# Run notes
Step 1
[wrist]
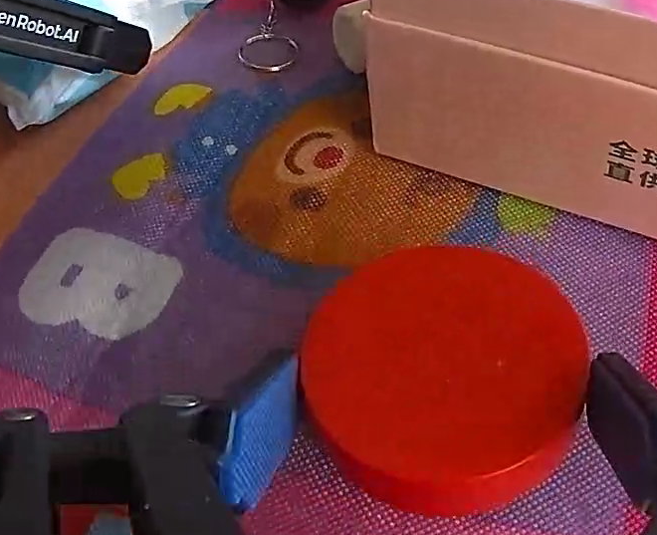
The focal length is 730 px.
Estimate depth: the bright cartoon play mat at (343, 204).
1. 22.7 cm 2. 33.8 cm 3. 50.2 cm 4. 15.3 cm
1
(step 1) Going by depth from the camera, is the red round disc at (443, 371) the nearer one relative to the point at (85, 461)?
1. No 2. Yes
1
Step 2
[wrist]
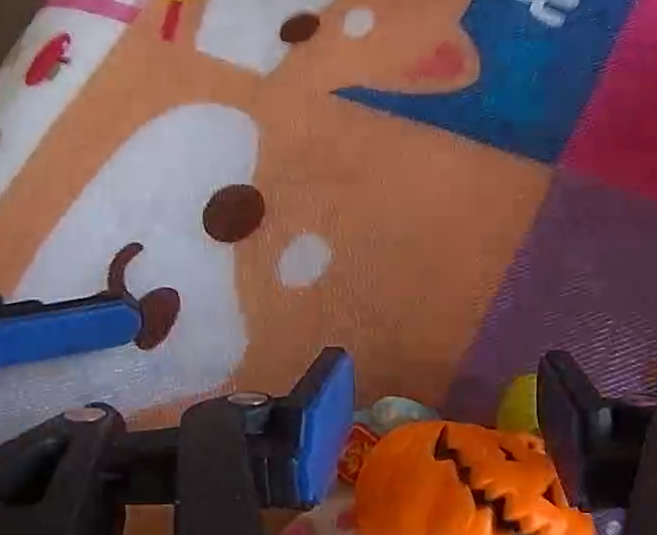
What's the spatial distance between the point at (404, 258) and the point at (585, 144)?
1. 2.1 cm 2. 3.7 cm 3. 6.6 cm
3
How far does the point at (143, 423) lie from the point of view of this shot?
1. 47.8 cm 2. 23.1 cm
2
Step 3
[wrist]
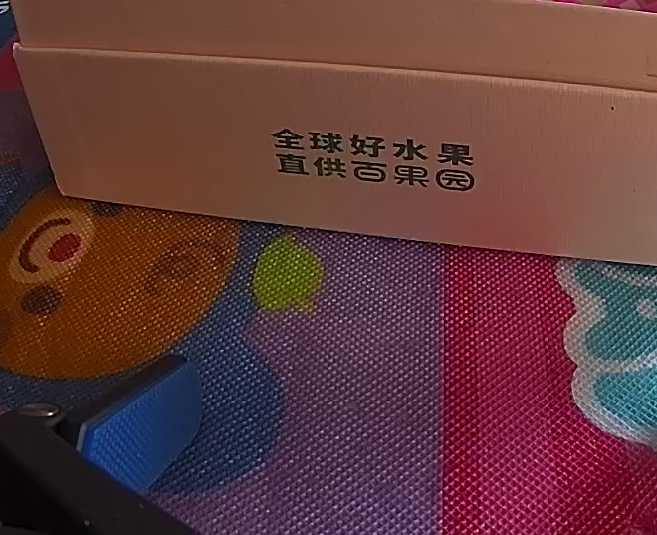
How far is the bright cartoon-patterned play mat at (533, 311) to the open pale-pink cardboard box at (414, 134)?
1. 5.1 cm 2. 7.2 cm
1
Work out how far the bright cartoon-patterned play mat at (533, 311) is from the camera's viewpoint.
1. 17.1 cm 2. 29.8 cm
1
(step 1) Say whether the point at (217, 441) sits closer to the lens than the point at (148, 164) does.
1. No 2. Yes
2
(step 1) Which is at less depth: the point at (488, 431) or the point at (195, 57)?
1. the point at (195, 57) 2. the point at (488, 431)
2
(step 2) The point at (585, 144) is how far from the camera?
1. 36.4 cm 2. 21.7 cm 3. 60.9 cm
2
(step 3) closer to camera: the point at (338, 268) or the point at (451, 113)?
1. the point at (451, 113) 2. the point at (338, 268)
1
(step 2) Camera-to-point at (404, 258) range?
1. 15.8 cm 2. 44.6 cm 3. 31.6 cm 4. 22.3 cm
4
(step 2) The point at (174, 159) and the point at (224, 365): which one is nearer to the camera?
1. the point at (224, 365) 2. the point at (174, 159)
1
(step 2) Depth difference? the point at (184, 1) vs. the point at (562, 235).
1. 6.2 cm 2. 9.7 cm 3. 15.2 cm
2
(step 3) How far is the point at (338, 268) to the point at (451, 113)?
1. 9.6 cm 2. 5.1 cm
2
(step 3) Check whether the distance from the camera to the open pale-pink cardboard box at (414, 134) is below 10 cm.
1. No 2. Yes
1
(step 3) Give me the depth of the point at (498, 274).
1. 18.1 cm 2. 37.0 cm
1
